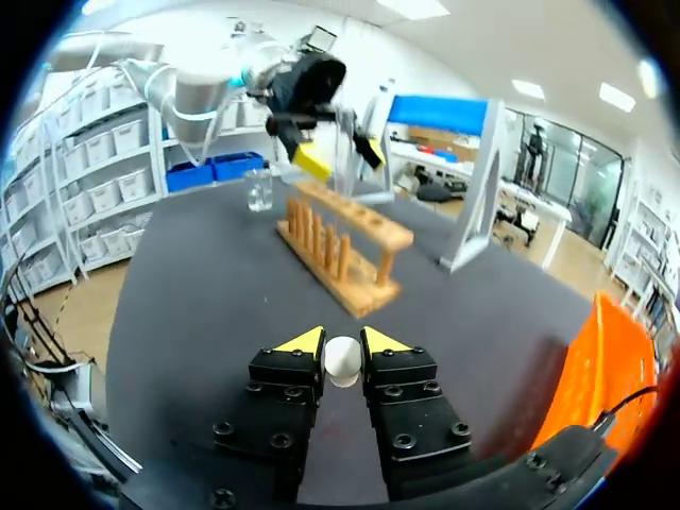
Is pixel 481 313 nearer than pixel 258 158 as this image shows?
Yes

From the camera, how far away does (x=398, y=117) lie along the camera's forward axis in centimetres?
37.7

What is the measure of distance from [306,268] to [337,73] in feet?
0.859

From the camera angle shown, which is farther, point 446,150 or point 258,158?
point 446,150

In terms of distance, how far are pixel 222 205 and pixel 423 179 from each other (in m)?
3.220

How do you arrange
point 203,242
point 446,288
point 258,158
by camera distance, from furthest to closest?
point 258,158
point 203,242
point 446,288

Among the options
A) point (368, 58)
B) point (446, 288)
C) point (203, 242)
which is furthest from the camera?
point (368, 58)

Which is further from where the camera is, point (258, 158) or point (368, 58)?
point (368, 58)

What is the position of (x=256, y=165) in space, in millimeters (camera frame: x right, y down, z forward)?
(-725, -684, 1657)

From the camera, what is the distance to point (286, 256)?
1.084 ft

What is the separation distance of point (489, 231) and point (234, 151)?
7.733 ft

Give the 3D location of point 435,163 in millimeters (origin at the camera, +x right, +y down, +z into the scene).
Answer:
(820, -774, 1818)

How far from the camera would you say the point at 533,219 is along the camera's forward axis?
2.182 meters

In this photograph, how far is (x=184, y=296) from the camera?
0.756 ft

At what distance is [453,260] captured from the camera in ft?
1.023

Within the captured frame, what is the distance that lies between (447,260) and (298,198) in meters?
0.403

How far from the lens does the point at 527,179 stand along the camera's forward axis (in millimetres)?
2152

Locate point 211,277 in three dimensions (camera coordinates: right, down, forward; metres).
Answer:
(-0.184, 0.041, 0.270)

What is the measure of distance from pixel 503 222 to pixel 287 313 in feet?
11.693

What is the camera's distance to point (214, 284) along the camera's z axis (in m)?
0.259

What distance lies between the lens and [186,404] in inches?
4.74

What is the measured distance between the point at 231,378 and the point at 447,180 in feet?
11.552

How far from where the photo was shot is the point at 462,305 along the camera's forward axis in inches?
10.02
